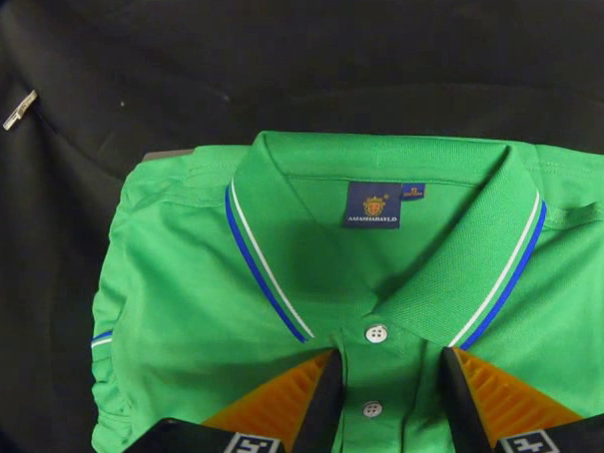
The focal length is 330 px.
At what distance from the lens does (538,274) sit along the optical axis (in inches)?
5.21

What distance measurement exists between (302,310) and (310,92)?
597 millimetres

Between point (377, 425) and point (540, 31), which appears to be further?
point (540, 31)

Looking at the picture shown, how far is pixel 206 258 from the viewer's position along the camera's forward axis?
0.19m

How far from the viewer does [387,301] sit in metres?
0.15

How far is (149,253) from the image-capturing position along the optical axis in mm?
197

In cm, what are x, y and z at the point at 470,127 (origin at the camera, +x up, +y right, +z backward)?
(27.4, 38.0, -65.8)

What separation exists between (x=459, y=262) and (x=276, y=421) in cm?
11.4

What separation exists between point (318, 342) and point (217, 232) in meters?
0.10

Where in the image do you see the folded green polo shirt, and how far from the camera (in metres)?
(306, 297), 0.159 metres

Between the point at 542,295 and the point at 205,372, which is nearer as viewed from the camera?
the point at 542,295

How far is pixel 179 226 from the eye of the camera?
0.20 meters

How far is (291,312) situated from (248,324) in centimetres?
2.7

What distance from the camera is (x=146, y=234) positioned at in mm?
201

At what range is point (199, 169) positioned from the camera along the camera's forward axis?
0.23 m

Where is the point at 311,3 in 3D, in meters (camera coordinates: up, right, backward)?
(0.413, -0.018, -0.416)

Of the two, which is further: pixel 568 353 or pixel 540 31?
pixel 540 31

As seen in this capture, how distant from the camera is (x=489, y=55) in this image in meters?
0.45
